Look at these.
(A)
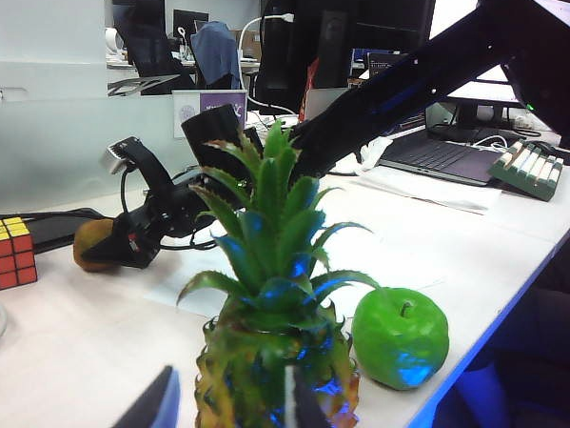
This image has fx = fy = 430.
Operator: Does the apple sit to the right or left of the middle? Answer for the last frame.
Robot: Right.
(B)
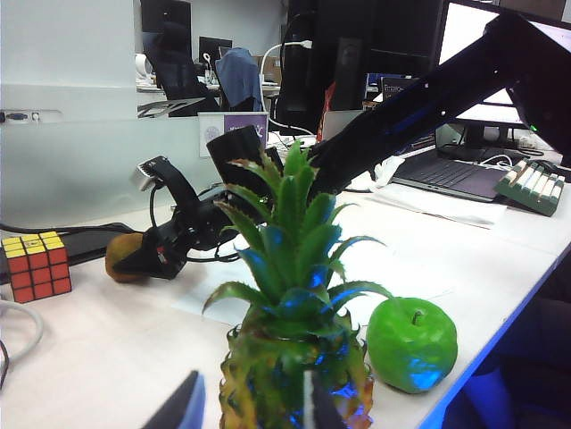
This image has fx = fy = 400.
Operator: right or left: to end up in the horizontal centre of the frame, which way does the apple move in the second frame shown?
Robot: Left.
